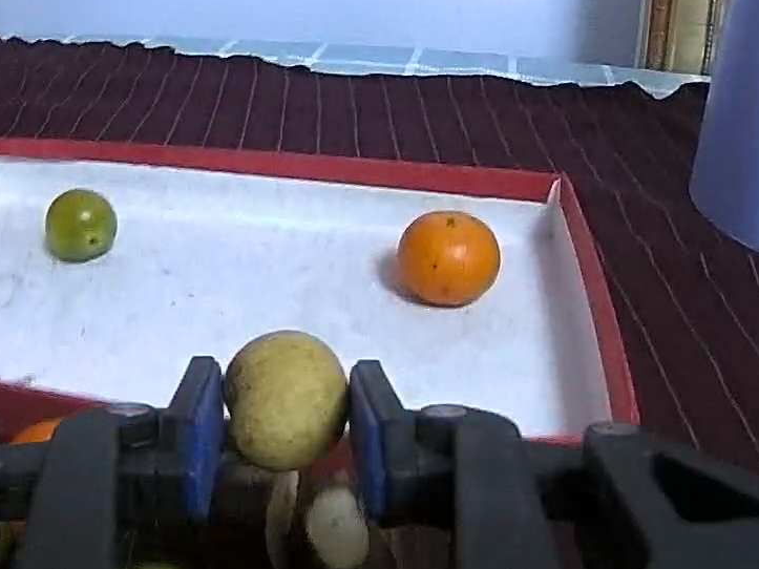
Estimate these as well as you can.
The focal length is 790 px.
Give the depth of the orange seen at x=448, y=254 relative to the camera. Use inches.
~12.2 inches
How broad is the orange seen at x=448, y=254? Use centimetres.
~4.3 centimetres
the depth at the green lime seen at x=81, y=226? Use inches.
~13.9 inches
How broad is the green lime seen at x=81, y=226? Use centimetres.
~3.4 centimetres
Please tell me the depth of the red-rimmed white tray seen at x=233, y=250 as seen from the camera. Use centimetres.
~37.0 centimetres
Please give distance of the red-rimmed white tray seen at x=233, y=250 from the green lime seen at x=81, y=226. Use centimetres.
~7.2 centimetres
